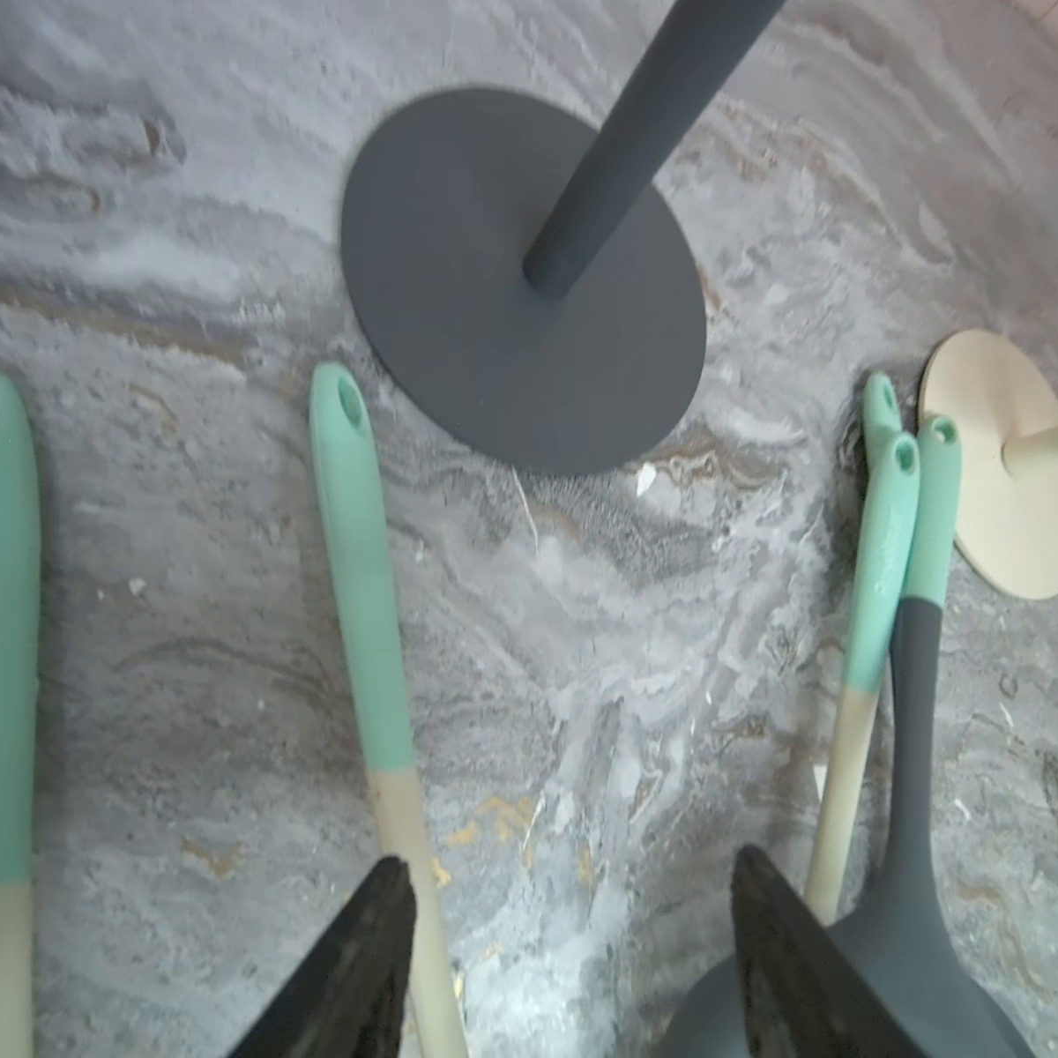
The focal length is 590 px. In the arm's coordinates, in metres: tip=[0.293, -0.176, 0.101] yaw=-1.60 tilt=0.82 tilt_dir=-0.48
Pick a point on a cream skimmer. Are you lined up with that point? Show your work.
Cream skimmer: pixel (397, 787)
Going straight down, the gripper lands at: (447, 799)
Error right in the picture ~ -0.017 m
Error up in the picture ~ 0.006 m
Picture right, in the arm's axes = (cos(yaw), sin(yaw)) = (cos(-1.60), sin(-1.60)) = (-0.029, -1.000)
Picture up, in the arm's axes = (-sin(yaw), cos(yaw)) = (1.000, -0.029)
Move = error right * picture right + error up * picture up = -0.017 * (-0.029, -1.000) + 0.006 * (1.000, -0.029) = (0.006, 0.017) m
Goal = tip + move = (0.293, -0.176) + (0.006, 0.017) = (0.299, -0.159) m
Distance to move = sqrt(0.006**2 + 0.017**2) = 0.018 m
Lined up (within 0.02 m)? 0.018 < 0.02, so yes
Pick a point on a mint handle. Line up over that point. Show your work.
Mint handle: pixel (361, 568)
Going straight down, the gripper lands at: (447, 799)
Error right in the picture ~ -0.030 m
Error up in the picture ~ 0.058 m
Picture right, in the arm's axes = (cos(yaw), sin(yaw)) = (cos(-1.60), sin(-1.60)) = (-0.029, -1.000)
Picture up, in the arm's axes = (-sin(yaw), cos(yaw)) = (1.000, -0.029)
Move = error right * picture right + error up * picture up = -0.030 * (-0.029, -1.000) + 0.058 * (1.000, -0.029) = (0.059, 0.028) m
Goal = tip + move = (0.293, -0.176) + (0.059, 0.028) = (0.352, -0.148) m
Distance to move = sqrt(0.059**2 + 0.028**2) = 0.065 m
Lined up already (within 0.02 m)? 0.065 >= 0.02, so no
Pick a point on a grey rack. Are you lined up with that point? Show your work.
Grey rack: pixel (522, 304)
Going straight down, the gripper lands at: (447, 799)
Error right in the picture ~ 0.017 m
Error up in the picture ~ 0.152 m
Picture right, in the arm's axes = (cos(yaw), sin(yaw)) = (cos(-1.60), sin(-1.60)) = (-0.029, -1.000)
Picture up, in the arm's axes = (-sin(yaw), cos(yaw)) = (1.000, -0.029)
Move = error right * picture right + error up * picture up = 0.017 * (-0.029, -1.000) + 0.152 * (1.000, -0.029) = (0.152, -0.021) m
Goal = tip + move = (0.293, -0.176) + (0.152, -0.021) = (0.445, -0.197) m
Distance to move = sqrt(0.152**2 + (-0.021)**2) = 0.153 m
Lined up (within 0.02 m)? 0.153 >= 0.02, so no
